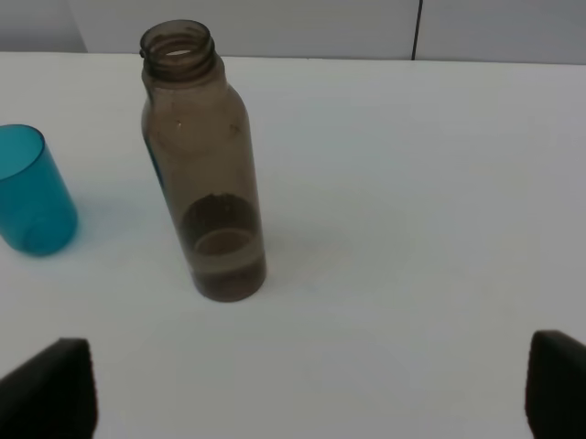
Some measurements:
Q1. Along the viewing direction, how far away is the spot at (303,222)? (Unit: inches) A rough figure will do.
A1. 19 in.

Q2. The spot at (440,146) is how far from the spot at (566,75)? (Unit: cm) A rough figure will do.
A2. 19 cm.

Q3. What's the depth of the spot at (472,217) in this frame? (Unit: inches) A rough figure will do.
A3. 19 in.

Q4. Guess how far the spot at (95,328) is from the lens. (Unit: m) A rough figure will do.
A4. 0.42 m.

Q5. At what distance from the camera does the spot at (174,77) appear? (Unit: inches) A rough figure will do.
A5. 11 in.

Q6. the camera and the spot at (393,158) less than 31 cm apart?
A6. Nope.

